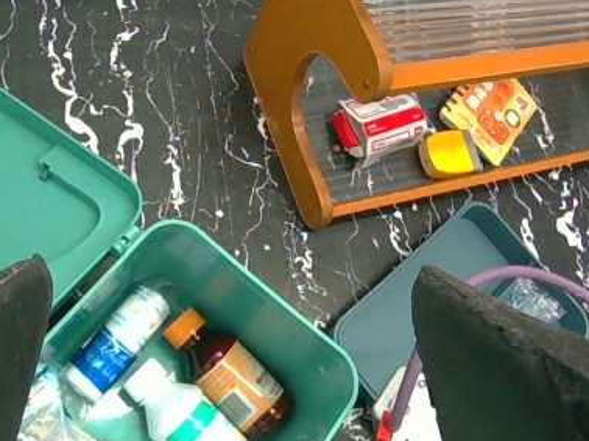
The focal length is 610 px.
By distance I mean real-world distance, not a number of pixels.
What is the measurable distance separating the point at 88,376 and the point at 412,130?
349 mm

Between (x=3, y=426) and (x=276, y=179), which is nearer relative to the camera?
(x=3, y=426)

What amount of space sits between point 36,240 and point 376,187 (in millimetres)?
316

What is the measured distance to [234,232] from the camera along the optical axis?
0.507m

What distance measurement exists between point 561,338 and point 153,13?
0.535 meters

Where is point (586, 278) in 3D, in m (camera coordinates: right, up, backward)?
(0.282, -0.055, -0.621)

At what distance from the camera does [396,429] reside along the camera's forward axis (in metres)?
0.368

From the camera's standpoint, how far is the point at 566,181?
0.661 m

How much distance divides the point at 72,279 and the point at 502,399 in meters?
0.279

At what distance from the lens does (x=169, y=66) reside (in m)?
0.544

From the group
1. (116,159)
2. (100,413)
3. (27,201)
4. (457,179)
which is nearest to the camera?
(27,201)

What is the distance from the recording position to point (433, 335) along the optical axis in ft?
0.446

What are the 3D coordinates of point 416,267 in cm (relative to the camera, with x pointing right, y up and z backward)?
(10.7, -4.1, -55.5)

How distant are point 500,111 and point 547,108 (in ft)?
0.275

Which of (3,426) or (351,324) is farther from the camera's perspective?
(351,324)

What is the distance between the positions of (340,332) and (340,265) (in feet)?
0.190

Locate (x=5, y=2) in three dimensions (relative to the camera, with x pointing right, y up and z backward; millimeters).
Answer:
(-255, 193, -509)

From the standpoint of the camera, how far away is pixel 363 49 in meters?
0.404

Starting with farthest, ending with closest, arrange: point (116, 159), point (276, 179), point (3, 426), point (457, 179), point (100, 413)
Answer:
1. point (457, 179)
2. point (276, 179)
3. point (116, 159)
4. point (100, 413)
5. point (3, 426)

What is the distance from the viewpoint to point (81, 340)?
418 mm

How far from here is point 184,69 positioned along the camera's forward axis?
1.798 feet

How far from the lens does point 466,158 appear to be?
591 mm
